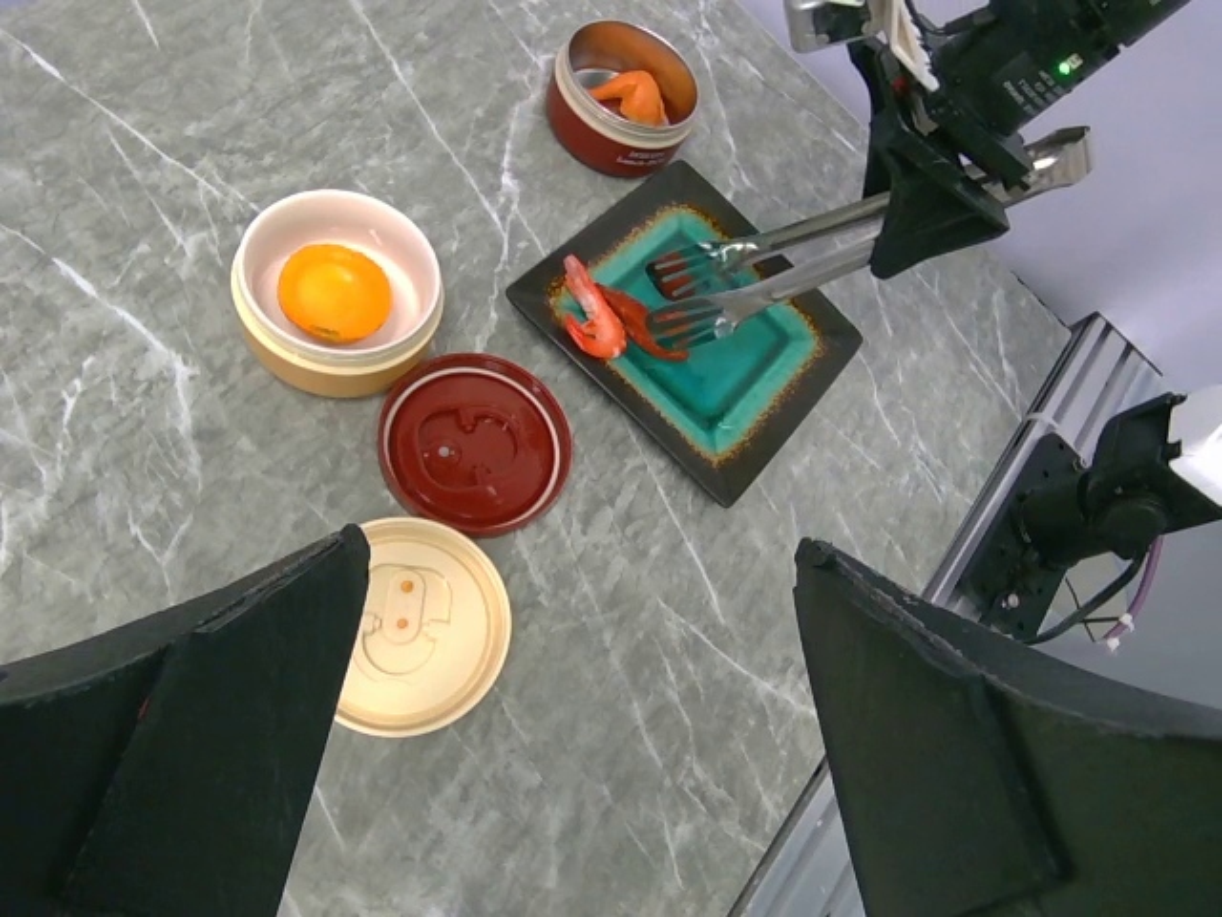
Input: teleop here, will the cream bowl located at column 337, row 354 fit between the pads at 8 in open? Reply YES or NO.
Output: YES
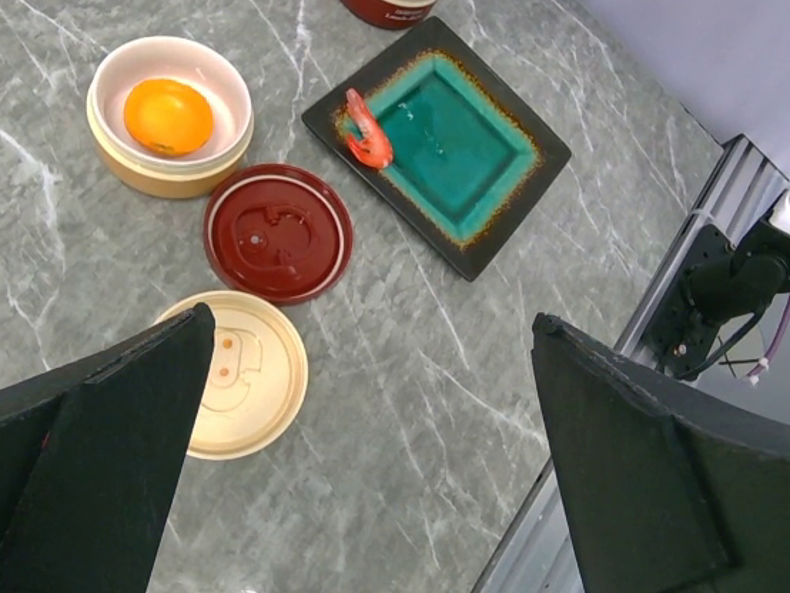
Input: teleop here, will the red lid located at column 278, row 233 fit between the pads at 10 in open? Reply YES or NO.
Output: YES
